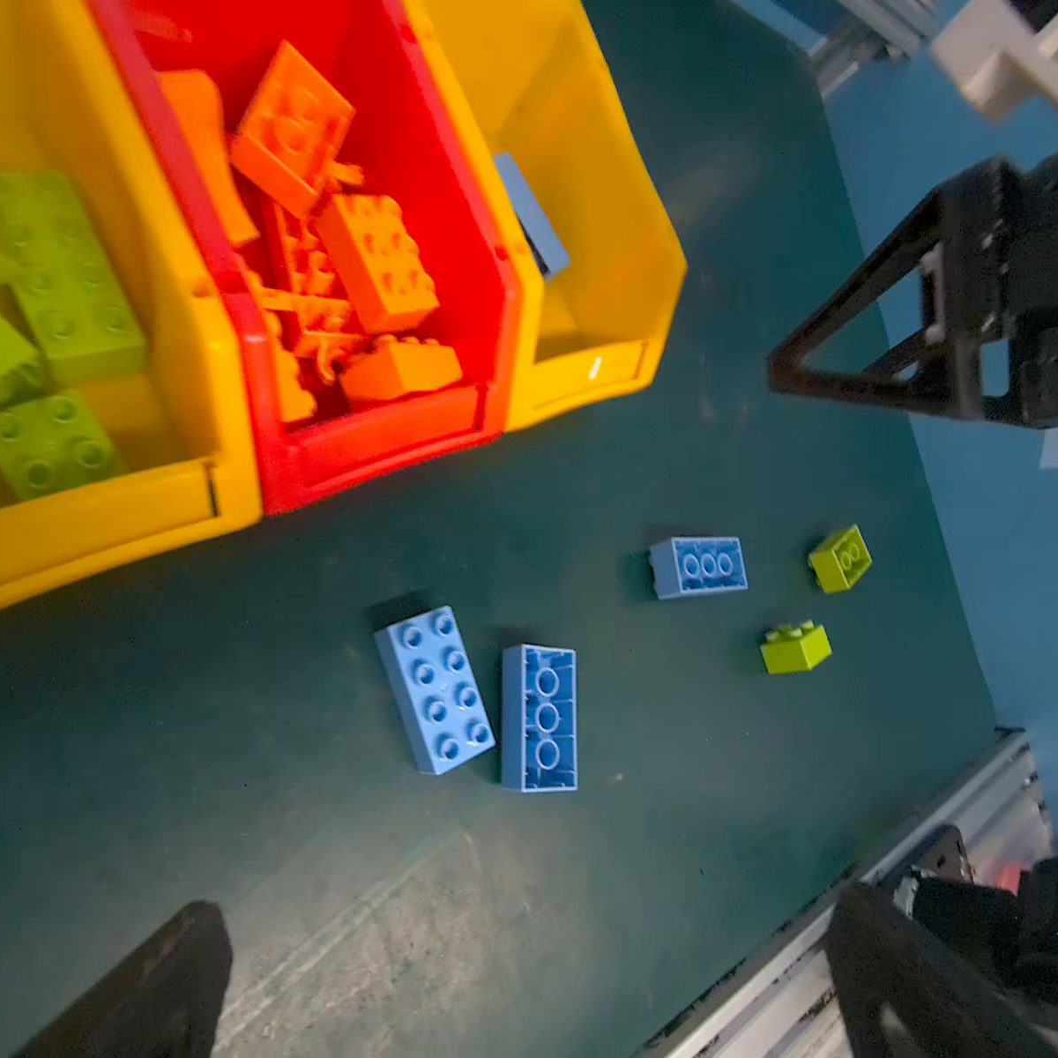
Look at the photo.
Should a rope on the lime green lego at column 74, row 302 be pulled leftwards to centre it in the frame?
no
If this photo were printed on thin paper and held up to a light, would the blue brick at column 420, row 648 look to the right or left of the lime green lego at column 74, row 302 when seen from the back?
left
